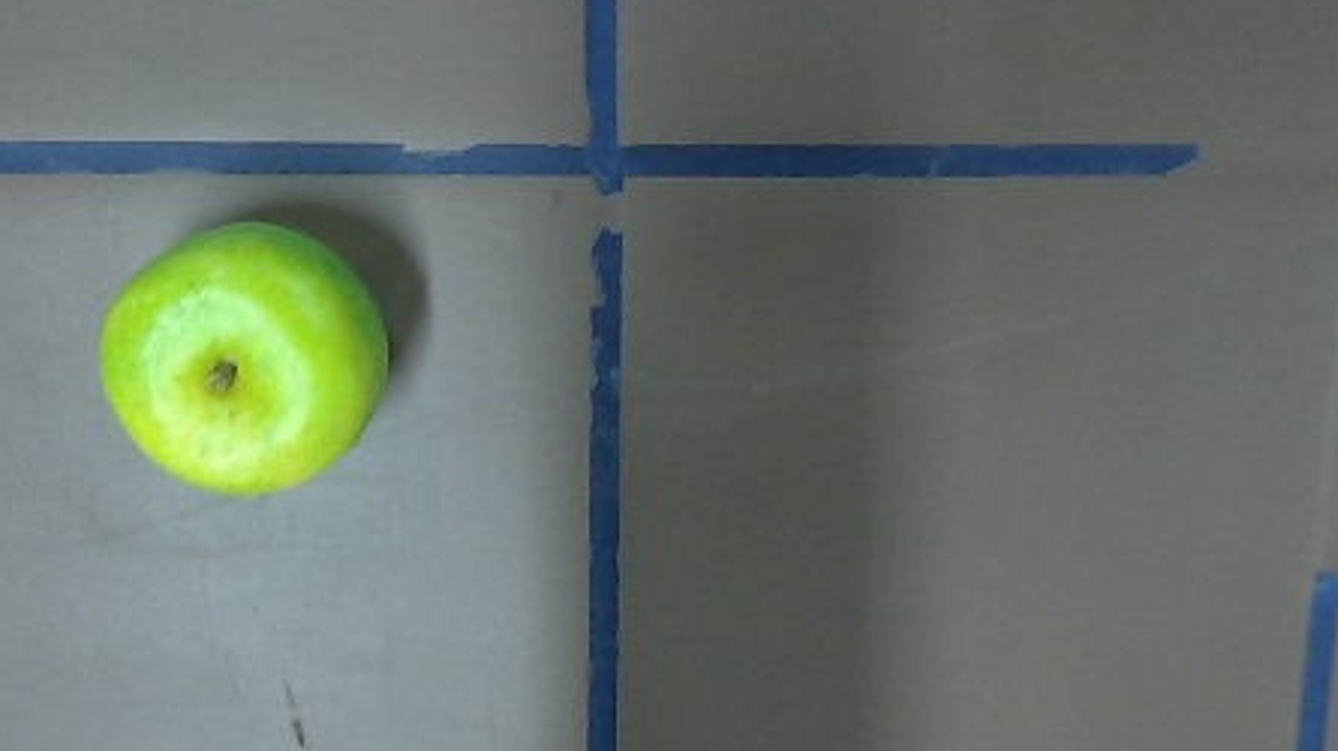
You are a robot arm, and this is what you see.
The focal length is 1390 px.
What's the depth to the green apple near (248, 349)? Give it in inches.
approx. 15.3 in
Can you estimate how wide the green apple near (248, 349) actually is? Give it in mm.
approx. 79 mm
